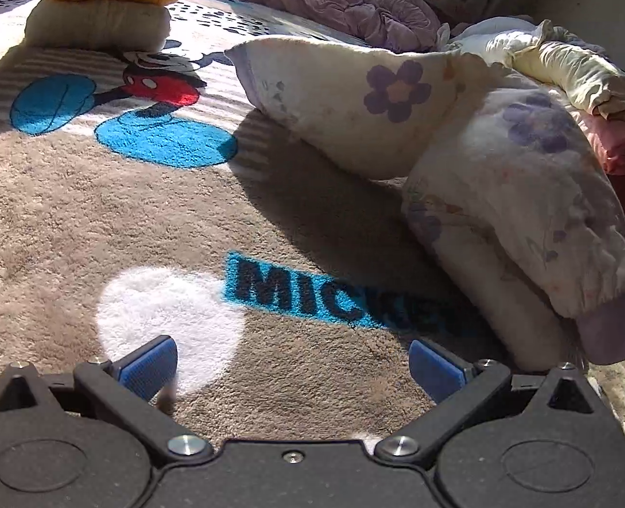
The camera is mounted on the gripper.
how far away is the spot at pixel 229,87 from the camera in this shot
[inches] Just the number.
14.2

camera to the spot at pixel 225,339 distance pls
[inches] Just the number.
6.3

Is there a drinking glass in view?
No, there is no drinking glass in view.

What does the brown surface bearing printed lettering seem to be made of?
Soft, plush fabric

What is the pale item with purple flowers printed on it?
It appears to be a garment with long sleeves or legs.

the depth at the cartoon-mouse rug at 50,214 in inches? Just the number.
6.3

